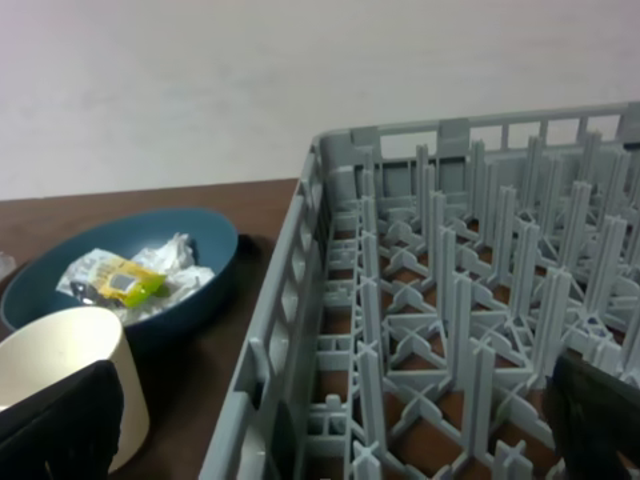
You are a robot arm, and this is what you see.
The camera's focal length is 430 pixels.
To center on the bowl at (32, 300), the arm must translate left.
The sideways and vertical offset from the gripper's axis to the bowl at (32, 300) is 26.5 cm left and 13.9 cm down.
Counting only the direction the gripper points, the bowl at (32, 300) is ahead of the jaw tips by 25.2 cm.
